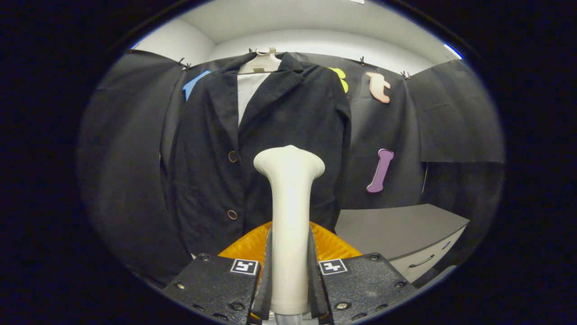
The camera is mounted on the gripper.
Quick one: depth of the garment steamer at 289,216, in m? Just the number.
0.117
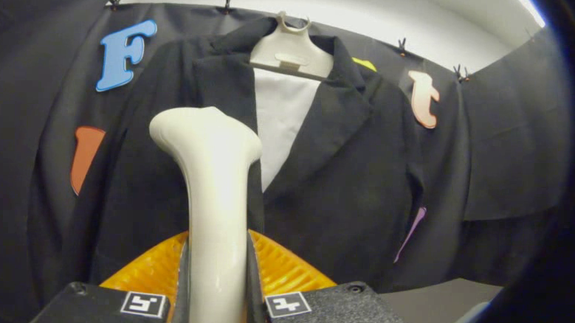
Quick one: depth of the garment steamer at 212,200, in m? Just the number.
0.122
